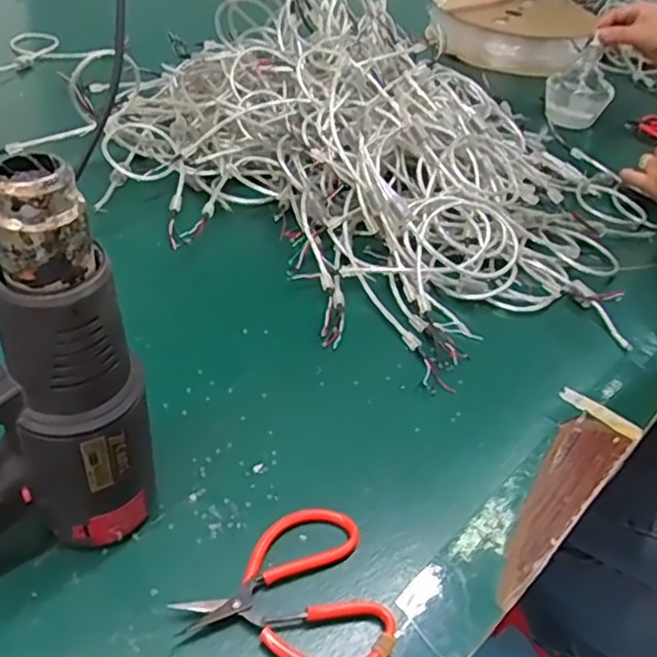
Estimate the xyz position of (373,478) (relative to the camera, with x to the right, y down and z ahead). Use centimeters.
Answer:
(3.0, 10.1, 43.6)

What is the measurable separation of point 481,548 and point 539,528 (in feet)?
0.149

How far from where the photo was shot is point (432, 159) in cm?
62.6

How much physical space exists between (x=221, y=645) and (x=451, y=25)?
1001 millimetres

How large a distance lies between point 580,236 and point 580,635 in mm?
536

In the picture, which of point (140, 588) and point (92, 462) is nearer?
point (92, 462)

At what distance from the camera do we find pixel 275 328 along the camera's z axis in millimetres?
534

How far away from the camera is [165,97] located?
737 mm

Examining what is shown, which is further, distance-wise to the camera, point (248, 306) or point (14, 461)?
point (248, 306)

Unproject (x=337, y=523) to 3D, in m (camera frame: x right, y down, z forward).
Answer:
(0.005, 0.121, 0.403)

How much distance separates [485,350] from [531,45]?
710 millimetres

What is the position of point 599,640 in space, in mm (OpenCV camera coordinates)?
(344, 396, 841)

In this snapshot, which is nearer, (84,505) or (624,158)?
(84,505)

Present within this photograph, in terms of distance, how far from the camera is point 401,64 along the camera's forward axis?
0.691 meters

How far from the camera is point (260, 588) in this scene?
1.209ft

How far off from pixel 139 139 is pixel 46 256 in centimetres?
47.8

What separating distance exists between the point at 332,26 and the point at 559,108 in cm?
37.7

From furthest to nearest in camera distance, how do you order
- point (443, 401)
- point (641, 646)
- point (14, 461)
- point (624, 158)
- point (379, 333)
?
point (624, 158) → point (641, 646) → point (379, 333) → point (443, 401) → point (14, 461)

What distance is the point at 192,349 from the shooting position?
1.661 ft

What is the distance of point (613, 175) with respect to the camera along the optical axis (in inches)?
30.25

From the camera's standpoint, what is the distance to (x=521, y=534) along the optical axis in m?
0.420

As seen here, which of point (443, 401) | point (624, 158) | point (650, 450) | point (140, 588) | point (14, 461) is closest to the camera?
point (14, 461)

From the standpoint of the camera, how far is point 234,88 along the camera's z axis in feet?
2.354
